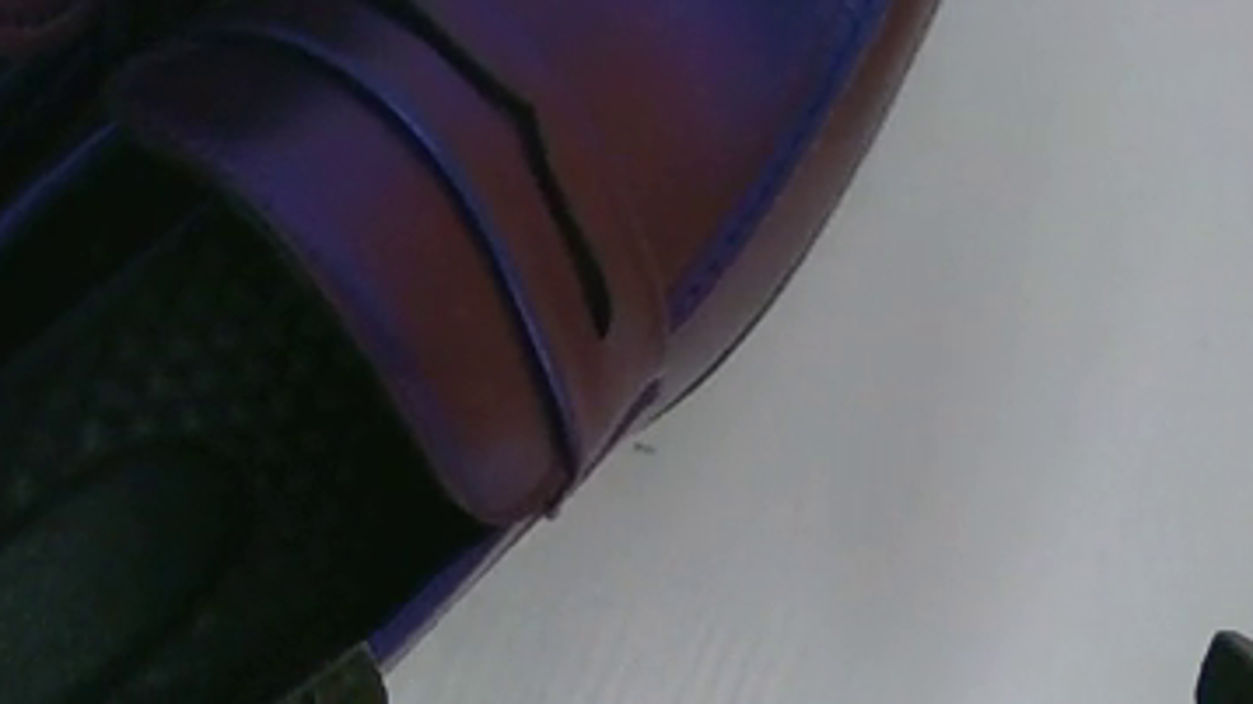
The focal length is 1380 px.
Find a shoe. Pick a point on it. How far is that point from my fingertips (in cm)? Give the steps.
Where the fingertips would meet: pixel (777, 668), depth ≈ 14.9 cm
Shoe: pixel (449, 201), depth ≈ 18.5 cm
Forward = object depth − fingertip depth = 18.5 − 14.9 = 3.6 cm
Right of the fingertips ≈ -4.5 cm
Down from the fingertips ≈ -5.8 cm
Total distance = √(forward² + right² + down²) = √(3.6² + (-4.5)² + (-5.8)²) = 8.2 cm
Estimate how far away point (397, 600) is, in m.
0.202
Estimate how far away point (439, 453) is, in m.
0.186
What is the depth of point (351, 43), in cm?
18.4
